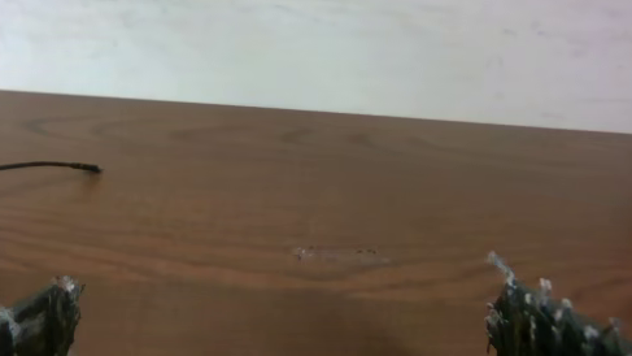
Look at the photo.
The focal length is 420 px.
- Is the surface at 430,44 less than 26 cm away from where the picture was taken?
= No.
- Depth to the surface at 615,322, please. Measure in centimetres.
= 33.5
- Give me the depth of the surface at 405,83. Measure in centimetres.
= 60.4
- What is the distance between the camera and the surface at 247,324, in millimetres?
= 291
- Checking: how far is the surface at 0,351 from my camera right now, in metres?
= 0.072
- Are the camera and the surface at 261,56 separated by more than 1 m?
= No.
